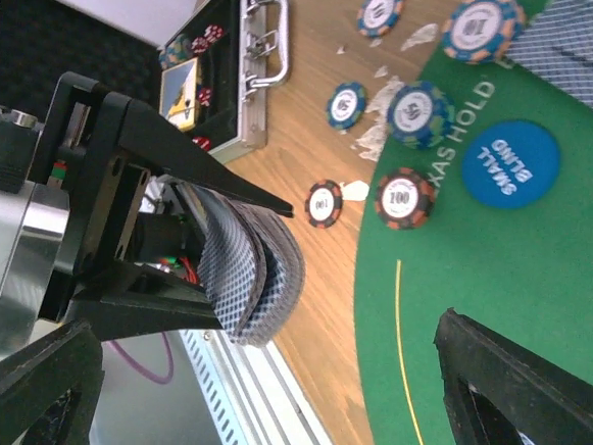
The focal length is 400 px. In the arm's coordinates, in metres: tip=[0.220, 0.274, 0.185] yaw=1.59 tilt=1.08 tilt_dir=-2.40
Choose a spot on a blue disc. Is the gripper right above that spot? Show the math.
Blue disc: at (509, 168)
Where the gripper would land: (535, 320)
Error right in the picture: about 0.004 m
Error up in the picture: about 0.079 m
Picture right, in the arm's axes = (cos(yaw), sin(yaw)) = (cos(1.59), sin(1.59)) = (-0.019, 1.000)
Picture up, in the arm's axes = (-sin(yaw), cos(yaw)) = (-1.000, -0.019)
Move = error right * picture right + error up * picture up = 0.004 * (-0.019, 1.000) + 0.079 * (-1.000, -0.019) = (-0.079, 0.002) m
Goal = tip + move = (0.220, 0.274) + (-0.079, 0.002) = (0.141, 0.276) m
Length of the move = sqrt((-0.079)^2 + 0.002^2) = 0.079 m
Lined up (within 0.02 m)? 0.079 >= 0.02, so no
